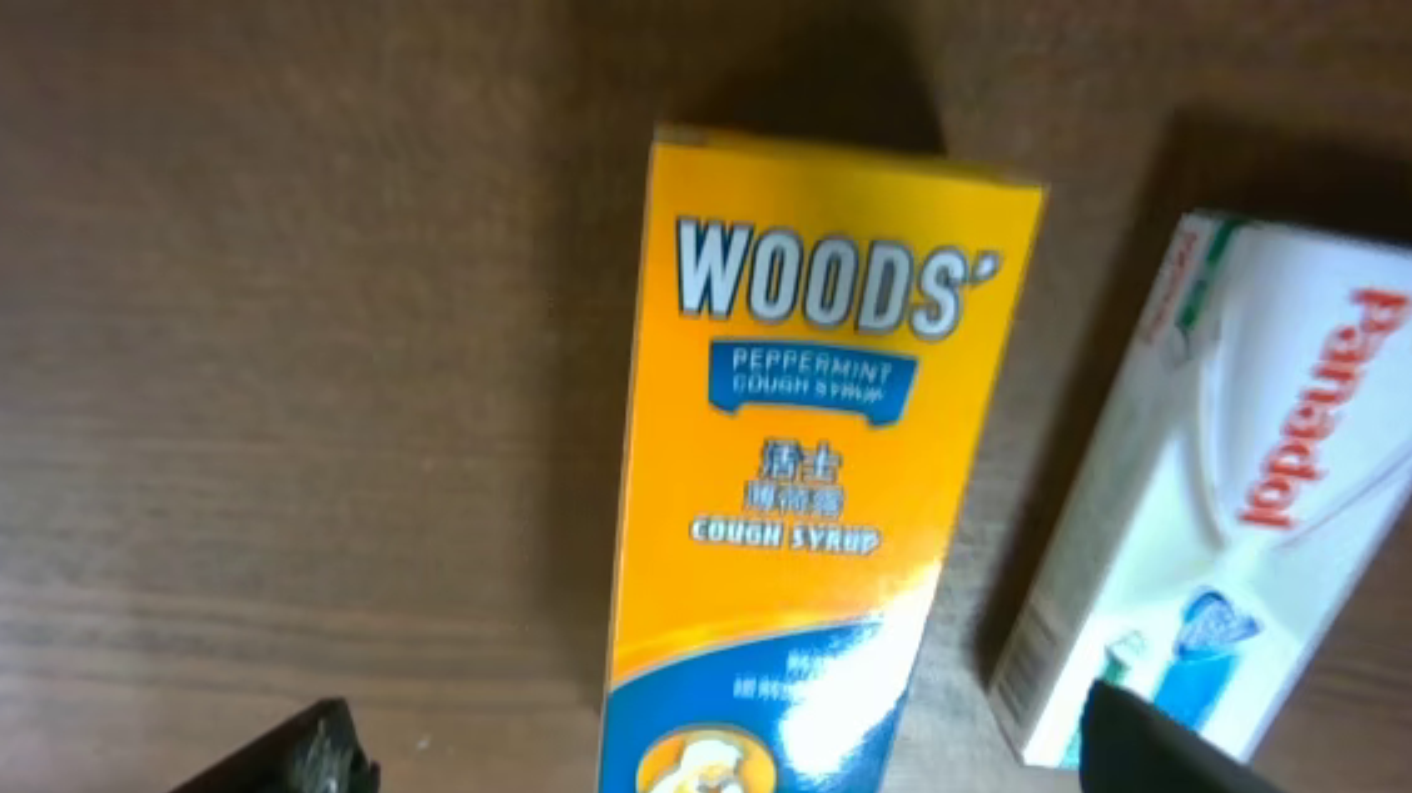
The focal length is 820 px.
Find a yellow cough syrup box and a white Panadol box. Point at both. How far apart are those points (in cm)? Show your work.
Yellow cough syrup box: pixel (834, 258), depth ≈ 11.7 cm
White Panadol box: pixel (1308, 353), depth ≈ 14.3 cm
Difference in the image plane ≈ 9.0 cm
Depth difference = 14.3 − 11.7 = 2.6 cm
Distance = √(difference in the image plane² + depth difference²) = √(9.0² + 2.6²) = 9.4 cm
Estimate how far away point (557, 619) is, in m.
0.19
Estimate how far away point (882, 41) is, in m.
0.14
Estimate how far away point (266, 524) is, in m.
0.18
